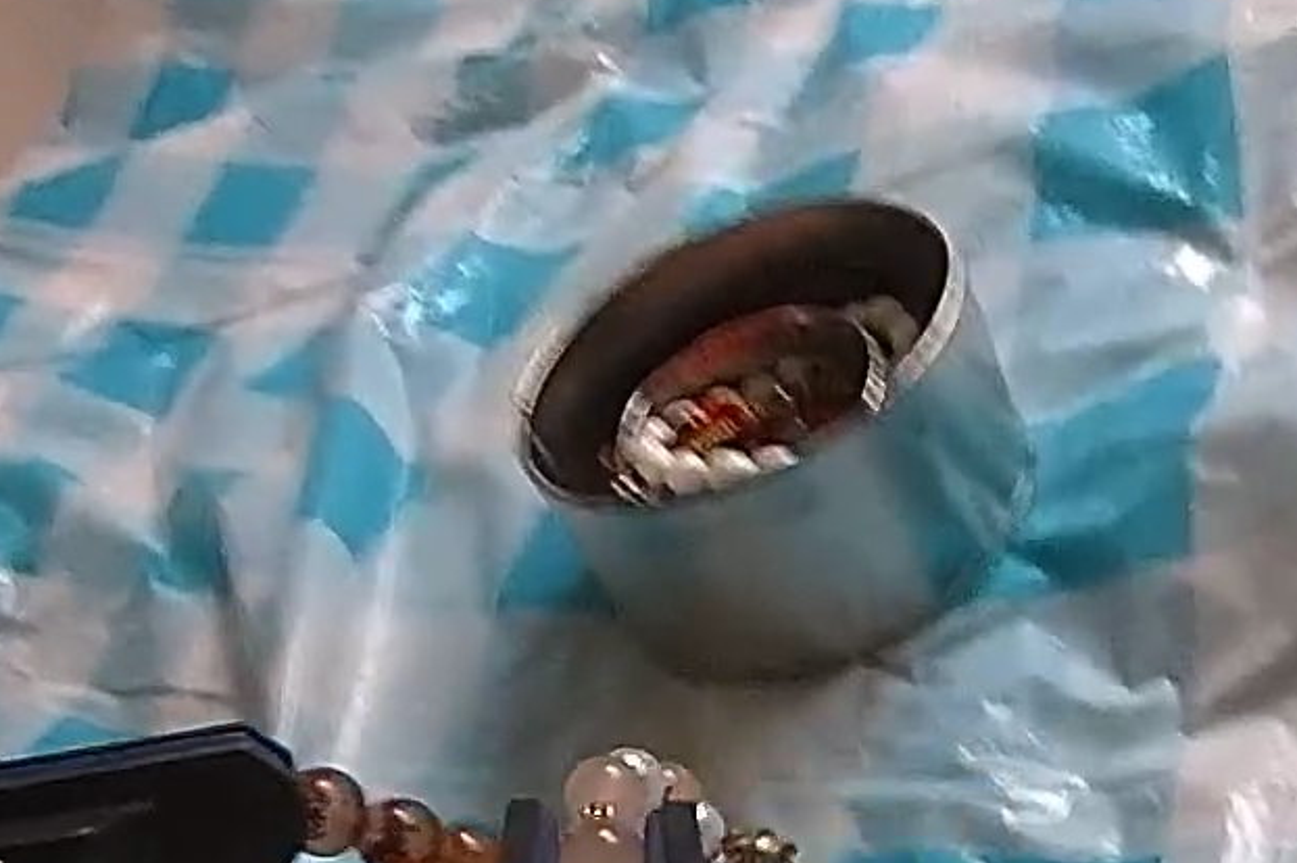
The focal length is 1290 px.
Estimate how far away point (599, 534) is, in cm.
24.0
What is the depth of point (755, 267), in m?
0.289
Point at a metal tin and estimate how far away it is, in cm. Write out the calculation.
Pixel: (889, 495)
Edge pixels: (576, 536), (995, 355)
Span in pixels = √((995 - 576)² + (536 - 355)²) = 456 px
Physical span ≈ 8.6 cm
Distance from the camera = focal length · physical span / span in pixels = 1290 · 8.6 / 456 = 24.3 cm
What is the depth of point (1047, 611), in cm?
21.7
